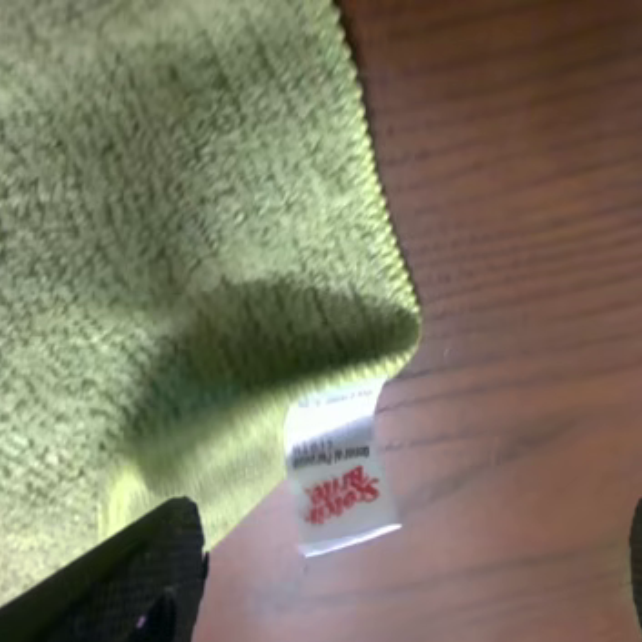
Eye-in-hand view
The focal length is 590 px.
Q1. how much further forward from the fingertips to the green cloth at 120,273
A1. To be level with the green cloth at 120,273, the gripper must still advance 36 mm.

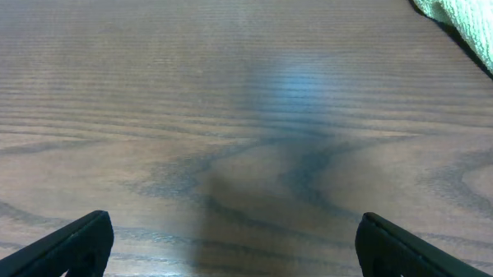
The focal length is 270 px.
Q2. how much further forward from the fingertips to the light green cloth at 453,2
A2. To be level with the light green cloth at 453,2, the gripper must still advance 184 mm.

